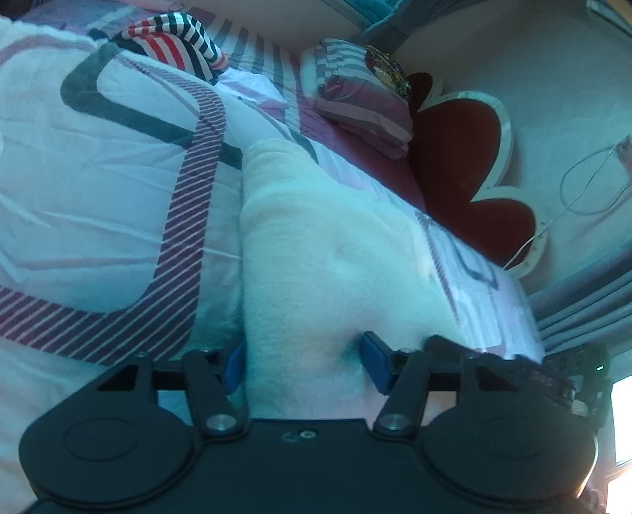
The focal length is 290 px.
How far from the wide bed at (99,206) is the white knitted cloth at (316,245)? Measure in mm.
about 121mm
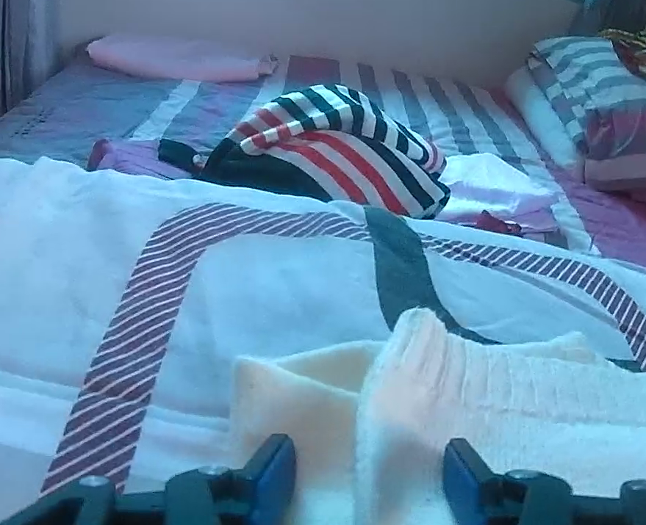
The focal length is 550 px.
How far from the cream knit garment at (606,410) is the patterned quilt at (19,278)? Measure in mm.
about 256mm
